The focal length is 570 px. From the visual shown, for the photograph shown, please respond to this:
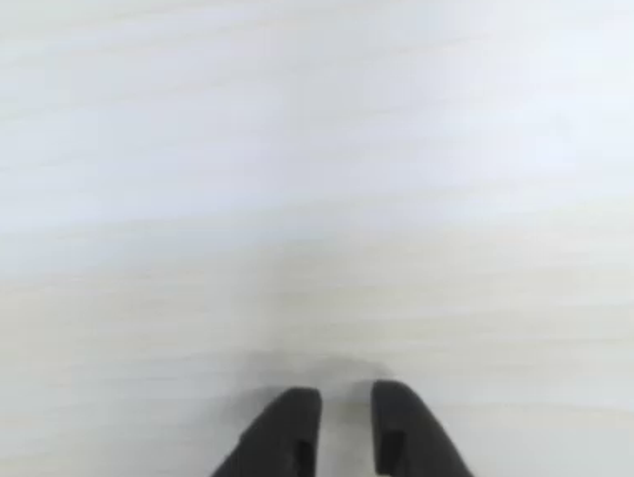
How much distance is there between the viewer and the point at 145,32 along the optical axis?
0.428ft

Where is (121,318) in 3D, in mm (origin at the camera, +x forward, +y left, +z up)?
(132, 46, -19)

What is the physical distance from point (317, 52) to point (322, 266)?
0.158 feet

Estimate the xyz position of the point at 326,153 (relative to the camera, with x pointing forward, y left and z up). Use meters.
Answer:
(0.130, -0.002, 0.019)

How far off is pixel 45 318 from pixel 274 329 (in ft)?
0.18

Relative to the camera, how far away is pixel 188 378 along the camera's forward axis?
13.2cm

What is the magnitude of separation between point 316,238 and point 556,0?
0.236ft

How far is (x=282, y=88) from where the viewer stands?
13.0cm

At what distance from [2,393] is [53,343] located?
0.02 m

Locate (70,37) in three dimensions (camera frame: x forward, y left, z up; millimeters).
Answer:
(131, 58, 48)

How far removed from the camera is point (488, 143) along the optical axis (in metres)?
0.13

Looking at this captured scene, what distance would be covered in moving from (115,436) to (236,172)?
0.07 meters

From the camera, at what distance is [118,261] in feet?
0.43

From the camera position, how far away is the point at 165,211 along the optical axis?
132mm

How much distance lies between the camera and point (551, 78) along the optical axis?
128 millimetres

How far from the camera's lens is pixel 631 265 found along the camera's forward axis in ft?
0.42

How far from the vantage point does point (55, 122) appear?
132 mm

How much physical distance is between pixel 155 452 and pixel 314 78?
94mm
